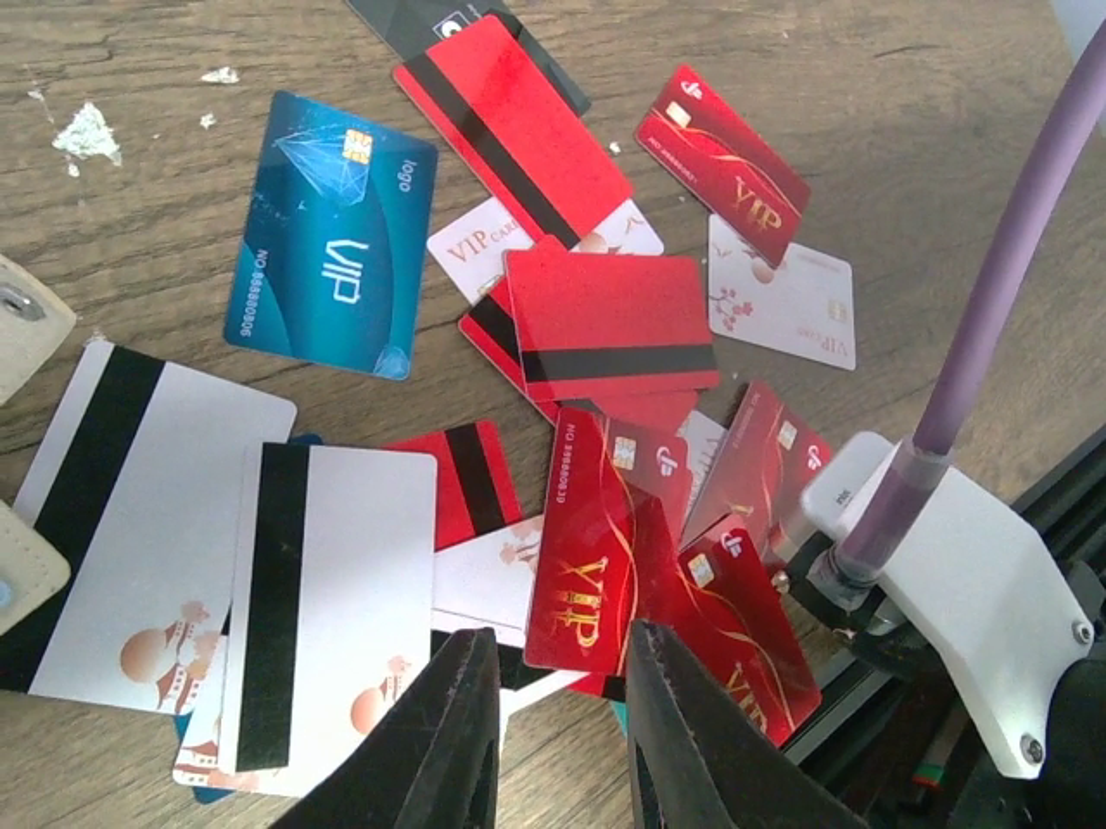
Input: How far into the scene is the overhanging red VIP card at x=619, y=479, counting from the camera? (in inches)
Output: 9.4 inches
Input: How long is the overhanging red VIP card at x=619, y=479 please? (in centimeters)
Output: 8.5 centimeters
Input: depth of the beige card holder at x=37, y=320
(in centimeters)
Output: 14.9 centimeters
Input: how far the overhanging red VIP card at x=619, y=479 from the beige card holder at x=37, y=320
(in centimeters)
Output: 16.9 centimeters
